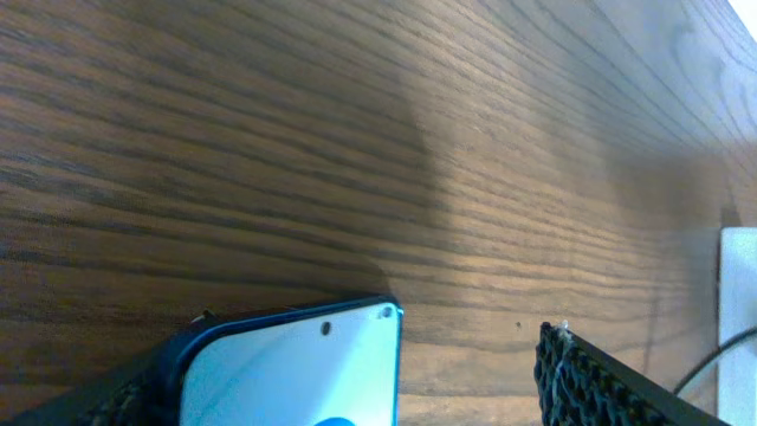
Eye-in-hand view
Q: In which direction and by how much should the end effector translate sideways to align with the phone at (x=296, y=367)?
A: 2.0 cm to the left
